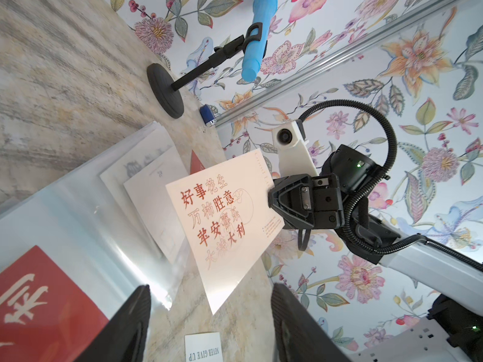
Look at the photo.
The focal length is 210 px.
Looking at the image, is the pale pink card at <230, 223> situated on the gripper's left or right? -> right
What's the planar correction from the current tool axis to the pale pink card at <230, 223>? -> right: 1.5 centimeters and down: 2.3 centimeters
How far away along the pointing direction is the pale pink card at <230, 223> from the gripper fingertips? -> 8.0 centimeters
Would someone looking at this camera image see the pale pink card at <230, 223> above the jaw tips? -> yes
